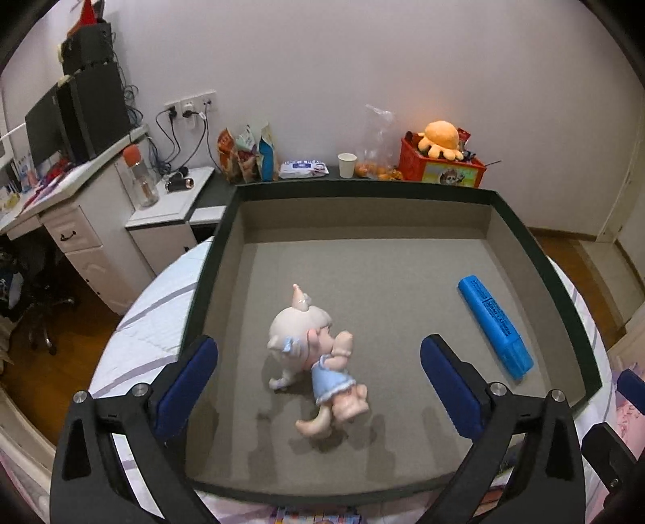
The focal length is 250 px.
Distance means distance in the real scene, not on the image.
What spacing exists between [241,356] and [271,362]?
0.91 inches

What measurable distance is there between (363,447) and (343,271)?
14.4 centimetres

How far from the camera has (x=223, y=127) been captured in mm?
884

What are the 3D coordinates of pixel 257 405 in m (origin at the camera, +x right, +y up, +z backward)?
(-0.039, -0.092, -0.141)

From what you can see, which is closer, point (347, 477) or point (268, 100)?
point (347, 477)

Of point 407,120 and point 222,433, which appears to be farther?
point 407,120

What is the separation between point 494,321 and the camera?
0.527 feet

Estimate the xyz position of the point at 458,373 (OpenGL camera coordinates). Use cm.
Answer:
(5.1, -3.9, -7.4)

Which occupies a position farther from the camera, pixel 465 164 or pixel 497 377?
pixel 465 164

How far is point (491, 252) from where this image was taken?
0.232m

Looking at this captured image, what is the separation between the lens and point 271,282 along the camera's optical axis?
21.0 centimetres

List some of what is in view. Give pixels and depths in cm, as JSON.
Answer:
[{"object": "blue highlighter", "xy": [494, 325], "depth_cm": 15.9}, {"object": "blue dress", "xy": [330, 384], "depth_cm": 11.5}, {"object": "dark-rimmed box", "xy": [363, 188], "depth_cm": 22.3}]

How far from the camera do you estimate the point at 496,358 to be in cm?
15.2

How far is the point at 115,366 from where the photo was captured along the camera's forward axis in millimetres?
149

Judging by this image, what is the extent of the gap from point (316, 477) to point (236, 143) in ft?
3.263

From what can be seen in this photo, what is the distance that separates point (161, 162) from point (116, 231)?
42.4 cm

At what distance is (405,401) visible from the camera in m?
0.141

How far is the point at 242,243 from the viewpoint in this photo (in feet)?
0.759
